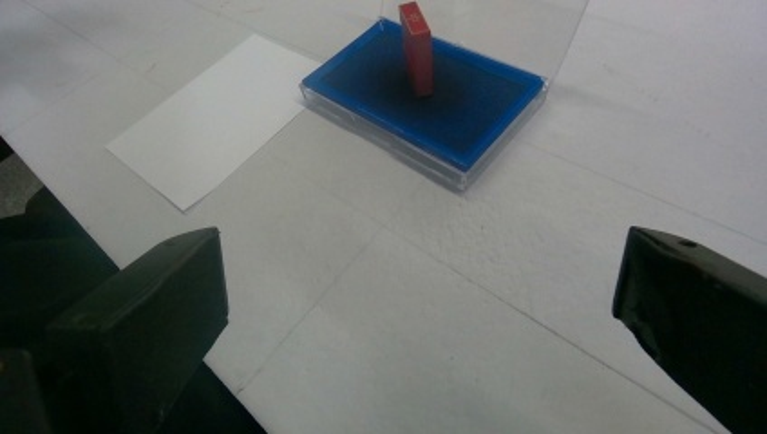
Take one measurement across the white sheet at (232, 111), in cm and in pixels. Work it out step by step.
Real size ≈ 14.7 cm
Opposite edges: (146, 178), (305, 56)
Size in pixels = √((305 − 146)² + (178 − 56)²) = 200 px
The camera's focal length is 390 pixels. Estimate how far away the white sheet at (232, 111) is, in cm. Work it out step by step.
Distance from the camera = focal length × real size / size in pixels = 390 × 14.7 / 200 = 28.7 cm
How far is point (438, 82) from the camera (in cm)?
24.7
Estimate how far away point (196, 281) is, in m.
0.079
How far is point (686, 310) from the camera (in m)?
0.072
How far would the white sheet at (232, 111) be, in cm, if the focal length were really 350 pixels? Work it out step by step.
Distance from the camera = focal length × real size / size in pixels = 350 × 14.7 / 200 = 25.7 cm
